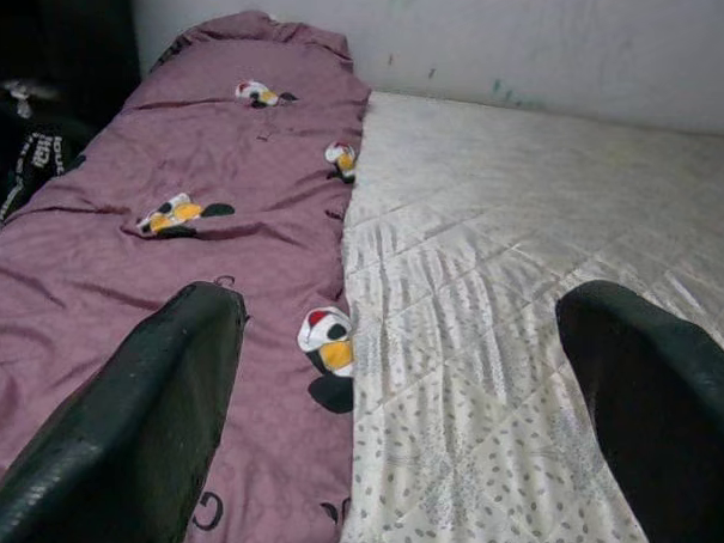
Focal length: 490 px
Along the camera's viewing axis, the spot at x=172, y=148 is 85.5 cm out.
Between the spot at x=488, y=468 and the spot at x=280, y=499, the object deeper in the scene is the spot at x=488, y=468.
The real-world distance between the spot at x=488, y=468 and the spot at x=467, y=291 is approximately 26.4 cm.
For the spot at x=344, y=140 versus the spot at x=467, y=291, the deeper object is the spot at x=344, y=140.
The vector from the spot at x=344, y=140 to the spot at x=280, y=499 has a length of 71.7 cm.
